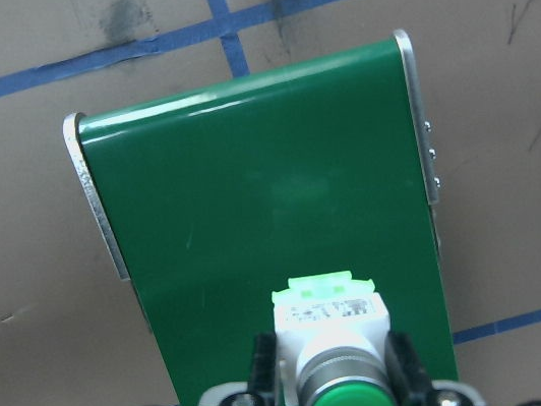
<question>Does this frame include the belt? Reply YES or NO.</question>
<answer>YES</answer>
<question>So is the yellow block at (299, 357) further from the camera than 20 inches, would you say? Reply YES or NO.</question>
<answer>No yellow block in view, so I can't say.</answer>
